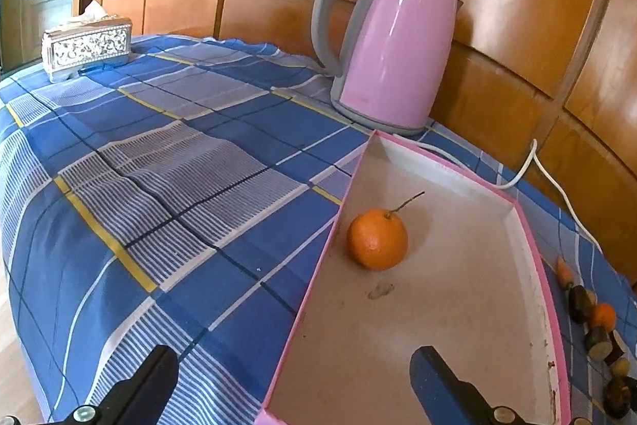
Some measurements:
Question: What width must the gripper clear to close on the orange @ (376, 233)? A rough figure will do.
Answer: Best guess: 4 cm.

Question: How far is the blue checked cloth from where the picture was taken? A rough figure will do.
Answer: 21 cm or so.

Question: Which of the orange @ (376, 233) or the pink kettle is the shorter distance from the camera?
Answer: The orange is in front.

